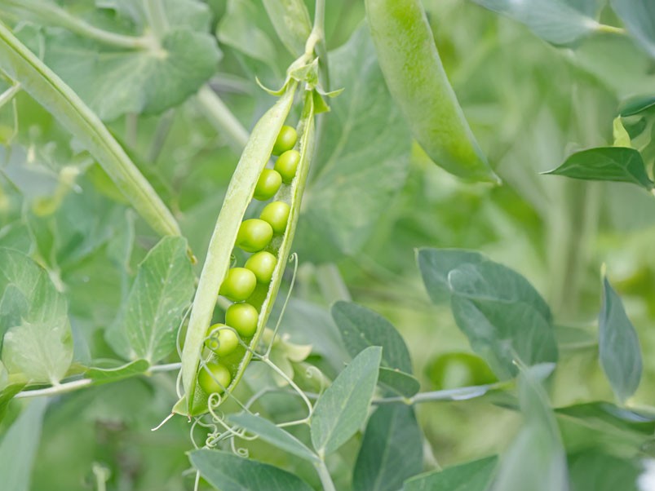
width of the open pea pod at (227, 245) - 1.8 centimeters.
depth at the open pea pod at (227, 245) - 27.2 centimeters.
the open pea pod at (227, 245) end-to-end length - 8.2 centimeters.
